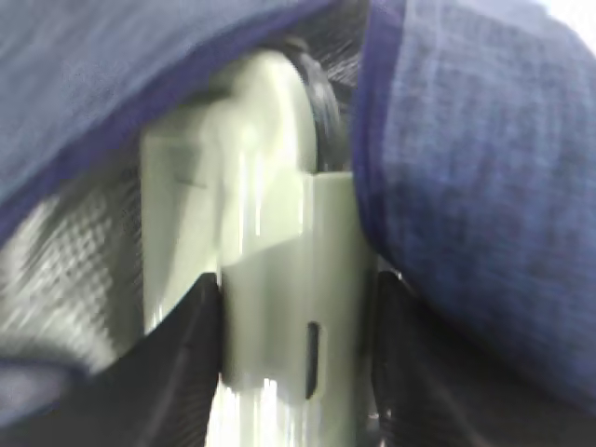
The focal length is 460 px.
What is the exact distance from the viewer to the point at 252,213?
0.323 feet

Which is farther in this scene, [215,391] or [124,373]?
[215,391]

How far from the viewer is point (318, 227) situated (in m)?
0.094

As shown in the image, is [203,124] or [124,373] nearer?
[124,373]

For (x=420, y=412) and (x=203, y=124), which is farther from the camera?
(x=203, y=124)

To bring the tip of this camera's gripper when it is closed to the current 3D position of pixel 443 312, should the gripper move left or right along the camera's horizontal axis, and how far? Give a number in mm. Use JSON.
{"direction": "right", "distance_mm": 29}

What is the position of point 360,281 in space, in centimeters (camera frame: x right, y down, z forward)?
(1.3, 1.6, 10.0)

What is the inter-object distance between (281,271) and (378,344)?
0.094ft

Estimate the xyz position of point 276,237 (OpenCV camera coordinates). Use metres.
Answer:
(-0.005, 0.007, 0.097)

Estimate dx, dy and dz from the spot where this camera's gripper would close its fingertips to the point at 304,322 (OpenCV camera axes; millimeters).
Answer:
(2, -1, -25)

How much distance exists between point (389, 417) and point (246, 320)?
0.037 meters

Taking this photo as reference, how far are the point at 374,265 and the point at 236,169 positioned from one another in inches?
1.49

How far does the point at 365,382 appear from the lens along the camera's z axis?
0.348ft

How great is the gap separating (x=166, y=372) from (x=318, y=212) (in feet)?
0.133

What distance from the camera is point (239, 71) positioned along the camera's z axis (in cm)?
10.3

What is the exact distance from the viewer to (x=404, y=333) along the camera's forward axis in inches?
3.40

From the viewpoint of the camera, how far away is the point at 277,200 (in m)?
0.096

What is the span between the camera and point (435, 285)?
0.086 m

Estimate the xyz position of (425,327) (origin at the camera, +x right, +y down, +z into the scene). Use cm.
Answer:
(2.4, 2.3, 8.8)

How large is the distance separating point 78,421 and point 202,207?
61 mm

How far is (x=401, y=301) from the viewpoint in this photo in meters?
0.097

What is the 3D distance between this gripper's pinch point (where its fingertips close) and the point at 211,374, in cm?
3.1

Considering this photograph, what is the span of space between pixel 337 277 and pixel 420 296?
0.058 ft

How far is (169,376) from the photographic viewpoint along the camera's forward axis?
7.2 centimetres
